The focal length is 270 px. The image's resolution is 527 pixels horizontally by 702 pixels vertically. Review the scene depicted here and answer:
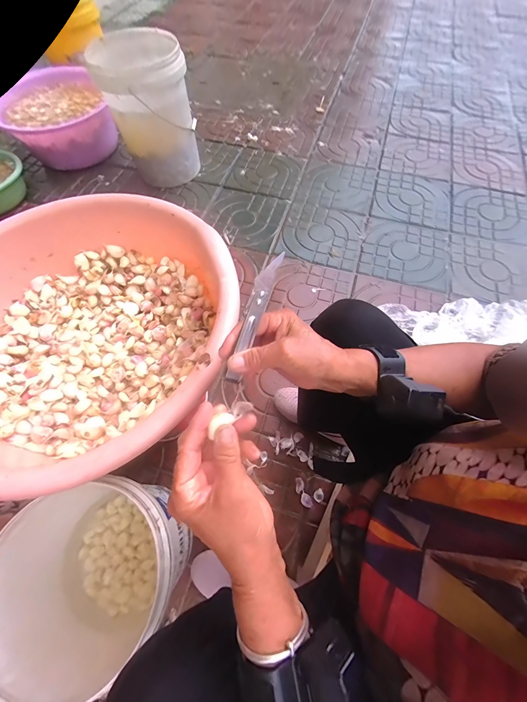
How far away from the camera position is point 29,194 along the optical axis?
3.632ft

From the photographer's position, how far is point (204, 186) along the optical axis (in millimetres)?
1153

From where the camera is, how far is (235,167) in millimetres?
1191

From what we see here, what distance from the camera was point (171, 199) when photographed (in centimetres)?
111.6

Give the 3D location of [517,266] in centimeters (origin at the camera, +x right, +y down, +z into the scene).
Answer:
(89.6, -30.0, 95.3)

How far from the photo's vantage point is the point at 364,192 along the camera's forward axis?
1.143 metres

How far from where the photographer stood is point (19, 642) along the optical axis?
38.3cm

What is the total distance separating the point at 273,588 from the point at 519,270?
48.97 inches

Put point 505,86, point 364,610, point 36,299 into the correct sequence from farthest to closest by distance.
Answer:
point 505,86, point 36,299, point 364,610

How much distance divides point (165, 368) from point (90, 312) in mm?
211

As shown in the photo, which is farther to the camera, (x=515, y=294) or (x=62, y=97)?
(x=62, y=97)

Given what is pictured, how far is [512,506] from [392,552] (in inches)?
4.35

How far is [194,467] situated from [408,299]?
911 millimetres

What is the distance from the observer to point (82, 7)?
45.85 inches

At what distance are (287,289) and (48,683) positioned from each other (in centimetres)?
93.4

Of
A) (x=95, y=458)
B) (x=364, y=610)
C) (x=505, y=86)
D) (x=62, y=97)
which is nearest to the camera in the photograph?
(x=364, y=610)

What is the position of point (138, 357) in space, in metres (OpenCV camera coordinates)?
(-0.221, 0.012, 0.478)

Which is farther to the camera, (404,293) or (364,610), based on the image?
(404,293)

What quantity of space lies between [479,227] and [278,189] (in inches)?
31.91

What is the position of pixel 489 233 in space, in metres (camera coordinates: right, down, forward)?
(0.865, -0.451, 1.034)

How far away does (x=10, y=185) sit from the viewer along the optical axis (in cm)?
103.9

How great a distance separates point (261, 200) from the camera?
112.9cm

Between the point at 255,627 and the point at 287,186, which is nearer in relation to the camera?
the point at 255,627
